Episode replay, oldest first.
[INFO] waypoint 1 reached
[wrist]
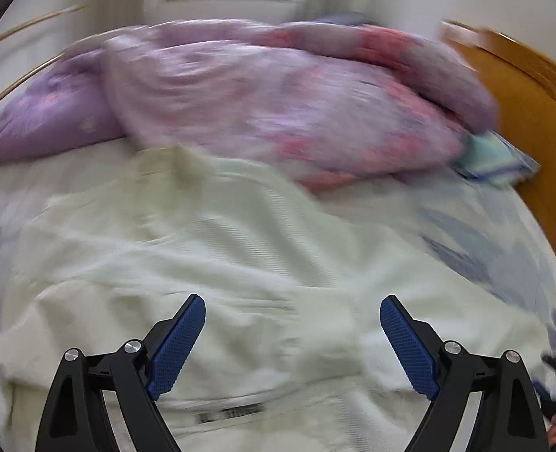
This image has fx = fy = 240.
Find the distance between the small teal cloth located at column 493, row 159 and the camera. Depth: 46.4 centimeters.
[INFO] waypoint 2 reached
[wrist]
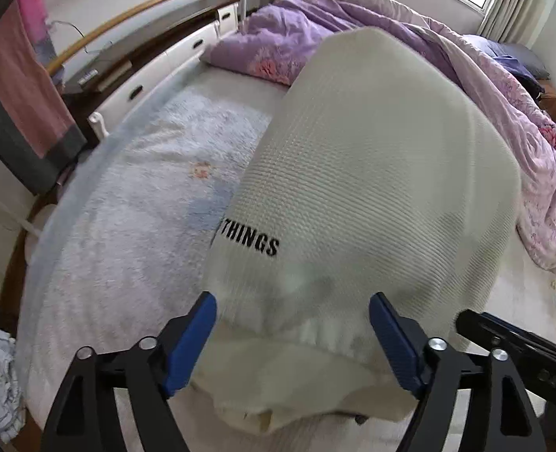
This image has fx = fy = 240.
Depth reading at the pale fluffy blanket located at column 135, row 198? Somewhere near 33.7 centimeters.
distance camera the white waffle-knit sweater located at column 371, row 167 Depth: 12.8 centimeters.
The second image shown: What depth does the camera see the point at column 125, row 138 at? Looks like 38.7 centimeters.
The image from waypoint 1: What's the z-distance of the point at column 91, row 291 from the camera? Roughly 18.8 centimeters.
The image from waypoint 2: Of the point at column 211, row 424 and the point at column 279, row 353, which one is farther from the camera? The point at column 211, row 424 lies farther out.
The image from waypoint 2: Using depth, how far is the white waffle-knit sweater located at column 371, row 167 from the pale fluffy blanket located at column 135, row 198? It comes to 35.1 centimeters.
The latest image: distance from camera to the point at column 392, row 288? Close to 13.1 centimeters.
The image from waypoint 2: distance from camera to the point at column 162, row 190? Estimated at 34.6 centimeters.
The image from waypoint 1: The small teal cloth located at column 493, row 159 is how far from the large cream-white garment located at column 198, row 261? Just about 76.6 centimeters.
